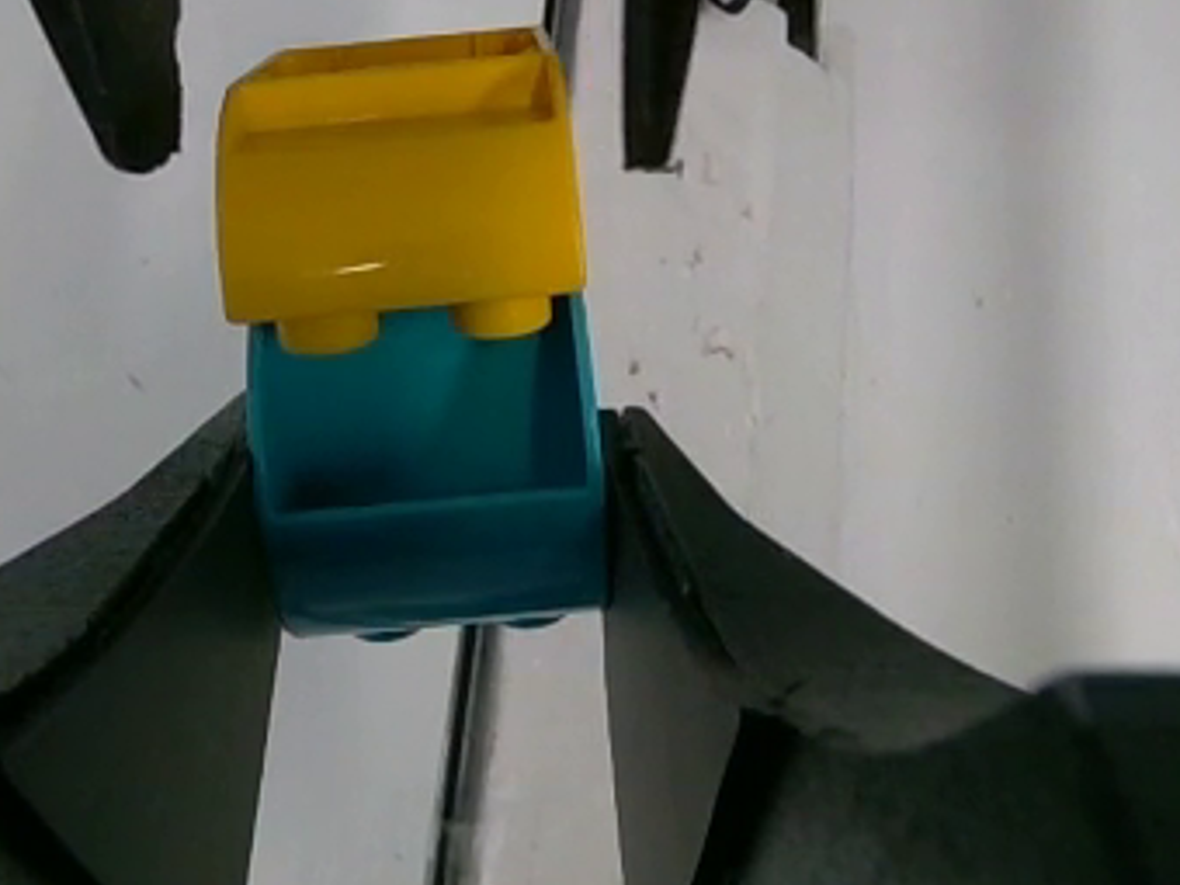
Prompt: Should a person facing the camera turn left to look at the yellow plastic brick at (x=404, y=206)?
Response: no

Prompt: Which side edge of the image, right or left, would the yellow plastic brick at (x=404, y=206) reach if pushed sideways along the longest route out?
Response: right

